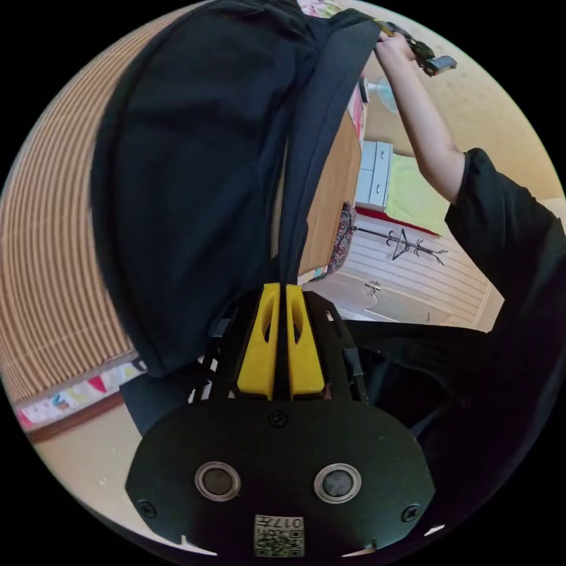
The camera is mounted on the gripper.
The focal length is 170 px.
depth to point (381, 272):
240.3 centimeters
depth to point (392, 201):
186.2 centimeters
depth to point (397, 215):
188.8 centimeters
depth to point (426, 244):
194.2 centimeters
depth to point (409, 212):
179.6 centimeters
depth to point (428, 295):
216.8 centimeters
